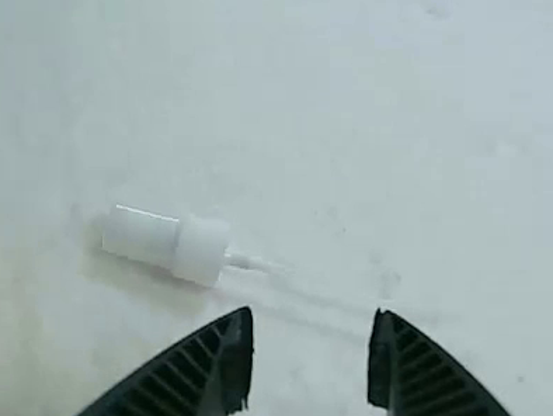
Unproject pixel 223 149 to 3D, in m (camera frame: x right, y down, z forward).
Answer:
(-0.023, -0.025, 0.274)

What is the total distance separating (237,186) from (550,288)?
144mm

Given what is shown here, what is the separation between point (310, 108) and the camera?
30.2 centimetres

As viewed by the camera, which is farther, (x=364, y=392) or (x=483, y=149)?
(x=483, y=149)

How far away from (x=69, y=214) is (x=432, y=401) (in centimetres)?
17.4

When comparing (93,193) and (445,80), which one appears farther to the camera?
(445,80)

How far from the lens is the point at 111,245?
23.1cm

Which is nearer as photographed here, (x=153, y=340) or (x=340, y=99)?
(x=153, y=340)

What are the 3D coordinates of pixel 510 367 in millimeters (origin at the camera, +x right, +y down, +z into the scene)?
(92, 63, 245)

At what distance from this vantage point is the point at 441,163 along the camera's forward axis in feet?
0.995

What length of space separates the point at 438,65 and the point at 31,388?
26.2 centimetres

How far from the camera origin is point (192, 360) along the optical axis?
0.113 metres

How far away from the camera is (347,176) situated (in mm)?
283

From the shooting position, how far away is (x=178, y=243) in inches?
9.02

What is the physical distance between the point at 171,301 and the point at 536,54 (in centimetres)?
28.0

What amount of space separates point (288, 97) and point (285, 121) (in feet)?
0.053

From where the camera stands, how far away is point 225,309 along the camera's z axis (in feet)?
0.755

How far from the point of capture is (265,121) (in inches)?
11.40

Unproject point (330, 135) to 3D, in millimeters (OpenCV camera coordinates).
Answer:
(25, -34, 295)

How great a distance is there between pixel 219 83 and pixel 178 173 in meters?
0.059

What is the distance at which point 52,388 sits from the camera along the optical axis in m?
0.200
